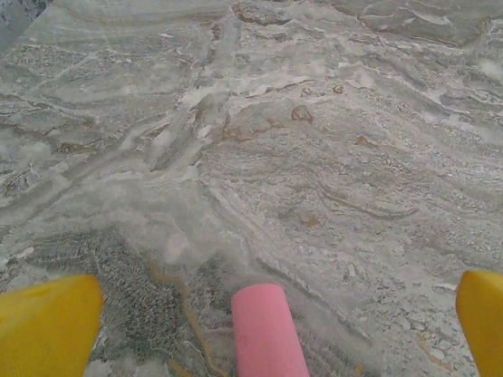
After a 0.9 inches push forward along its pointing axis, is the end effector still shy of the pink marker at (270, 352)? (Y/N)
N
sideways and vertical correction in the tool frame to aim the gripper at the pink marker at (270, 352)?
left: 0.1 inches / down: 1.6 inches
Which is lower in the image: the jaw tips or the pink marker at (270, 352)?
the pink marker at (270, 352)
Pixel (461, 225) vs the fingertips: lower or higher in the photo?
higher
